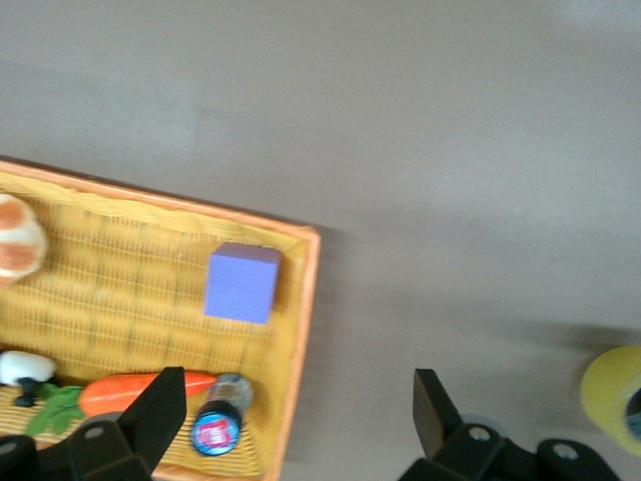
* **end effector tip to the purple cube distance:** 20.6 centimeters
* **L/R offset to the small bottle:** 8.7 centimeters left
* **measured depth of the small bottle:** 35.9 centimeters
